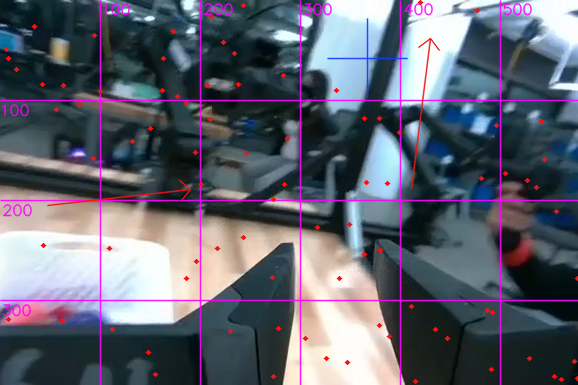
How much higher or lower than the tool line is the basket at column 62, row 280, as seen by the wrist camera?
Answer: down 153 mm
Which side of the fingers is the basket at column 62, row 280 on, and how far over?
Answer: left 266 mm
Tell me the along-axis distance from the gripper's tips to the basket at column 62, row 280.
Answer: 216 mm
